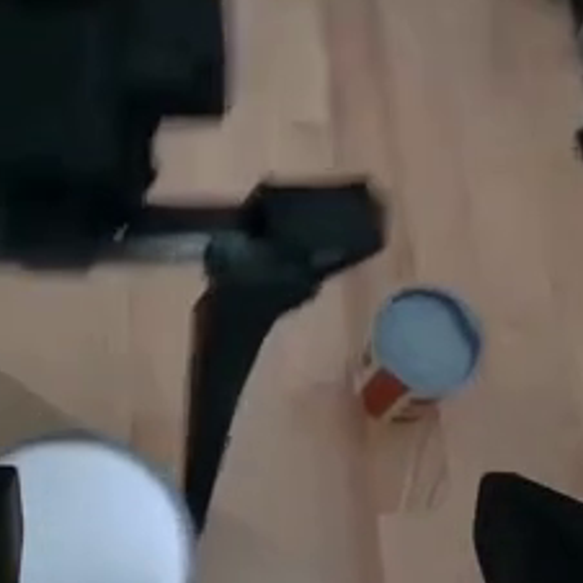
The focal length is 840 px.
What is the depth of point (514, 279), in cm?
54.5
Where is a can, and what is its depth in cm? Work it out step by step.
Position in the image: (424, 346)
Edges: (397, 419), (444, 293)
Size in pixels = sqrt((444 - 397)^2 + (419 - 293)^2) = 134 px
Real size ≈ 7.7 cm
Distance = focal length * real size / size in pixels = 840 * 7.7 / 134 = 48.3 cm
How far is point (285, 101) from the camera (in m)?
0.57
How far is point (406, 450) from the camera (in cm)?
49.6
